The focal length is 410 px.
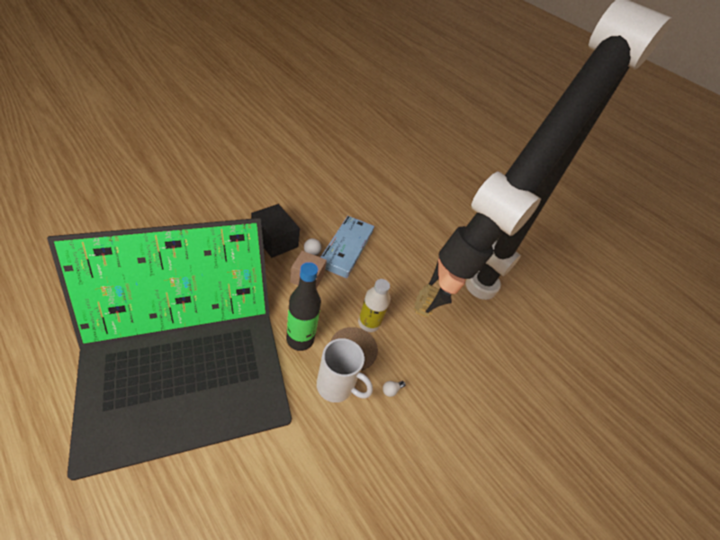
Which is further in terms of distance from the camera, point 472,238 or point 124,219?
point 124,219

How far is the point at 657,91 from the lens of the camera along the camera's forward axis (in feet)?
7.40

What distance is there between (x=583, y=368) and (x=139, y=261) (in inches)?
38.40

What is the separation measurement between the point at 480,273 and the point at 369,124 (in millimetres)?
764

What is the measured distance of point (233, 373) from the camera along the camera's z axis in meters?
0.78

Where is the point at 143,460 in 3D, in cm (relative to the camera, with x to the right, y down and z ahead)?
(-35.1, 30.9, 65.9)

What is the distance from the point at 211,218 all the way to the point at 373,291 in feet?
1.62

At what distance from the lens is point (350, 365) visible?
2.639ft

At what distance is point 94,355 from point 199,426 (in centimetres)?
24.7

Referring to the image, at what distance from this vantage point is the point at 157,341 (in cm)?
79.2

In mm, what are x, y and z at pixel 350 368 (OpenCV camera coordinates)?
(-19, 196, 810)

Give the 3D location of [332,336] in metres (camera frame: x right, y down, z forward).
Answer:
(-0.060, 0.144, 0.883)

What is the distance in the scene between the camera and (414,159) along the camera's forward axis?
4.548 feet

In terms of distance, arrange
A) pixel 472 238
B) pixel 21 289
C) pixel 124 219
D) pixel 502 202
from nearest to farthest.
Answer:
pixel 502 202
pixel 472 238
pixel 21 289
pixel 124 219

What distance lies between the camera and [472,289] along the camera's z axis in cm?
102.0

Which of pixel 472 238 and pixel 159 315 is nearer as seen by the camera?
pixel 472 238

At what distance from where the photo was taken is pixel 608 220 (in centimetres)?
135.4

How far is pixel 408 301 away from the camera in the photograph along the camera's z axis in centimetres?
98.3

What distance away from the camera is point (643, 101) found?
83.55 inches

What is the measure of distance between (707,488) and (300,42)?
2.03 metres

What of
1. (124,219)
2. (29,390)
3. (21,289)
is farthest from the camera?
(124,219)

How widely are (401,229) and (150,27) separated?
4.673ft

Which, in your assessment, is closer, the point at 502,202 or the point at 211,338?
the point at 502,202
